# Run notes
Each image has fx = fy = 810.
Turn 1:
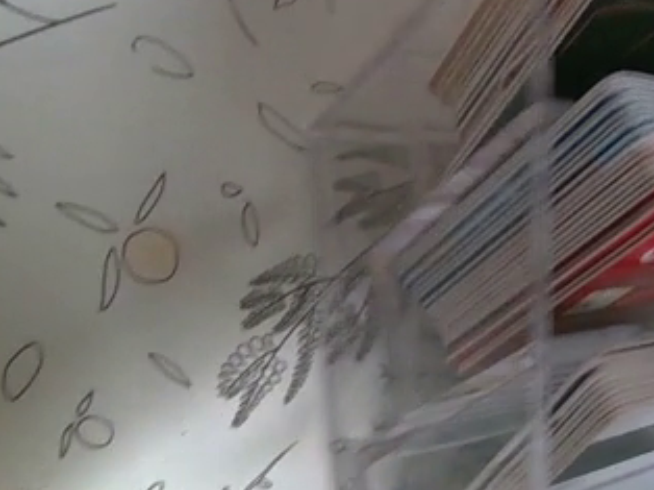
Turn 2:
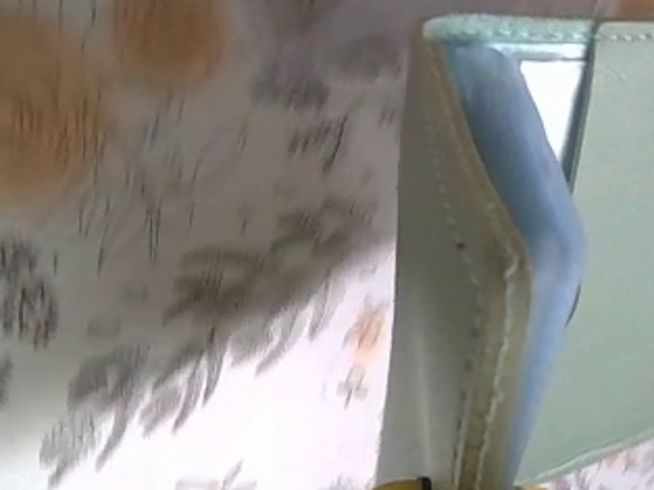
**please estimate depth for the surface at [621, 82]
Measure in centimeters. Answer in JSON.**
{"answer_cm": 12.6}

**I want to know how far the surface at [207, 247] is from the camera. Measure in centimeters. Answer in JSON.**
{"answer_cm": 20.2}

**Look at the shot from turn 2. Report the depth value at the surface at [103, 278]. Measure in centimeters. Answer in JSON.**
{"answer_cm": 18.6}

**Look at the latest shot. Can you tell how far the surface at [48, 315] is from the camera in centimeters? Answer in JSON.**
{"answer_cm": 17.9}

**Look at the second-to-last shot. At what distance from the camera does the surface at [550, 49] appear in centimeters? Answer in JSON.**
{"answer_cm": 11.3}

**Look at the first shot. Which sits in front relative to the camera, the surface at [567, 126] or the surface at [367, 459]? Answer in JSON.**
{"answer": "surface at [567, 126]"}

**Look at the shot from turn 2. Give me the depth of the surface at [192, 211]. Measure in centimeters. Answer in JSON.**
{"answer_cm": 20.0}

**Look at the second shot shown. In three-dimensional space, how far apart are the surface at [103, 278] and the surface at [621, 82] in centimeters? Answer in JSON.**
{"answer_cm": 11.8}

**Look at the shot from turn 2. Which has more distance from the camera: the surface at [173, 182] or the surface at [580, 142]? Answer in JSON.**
{"answer": "surface at [173, 182]"}

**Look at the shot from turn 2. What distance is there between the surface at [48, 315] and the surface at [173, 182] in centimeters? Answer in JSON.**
{"answer_cm": 4.1}

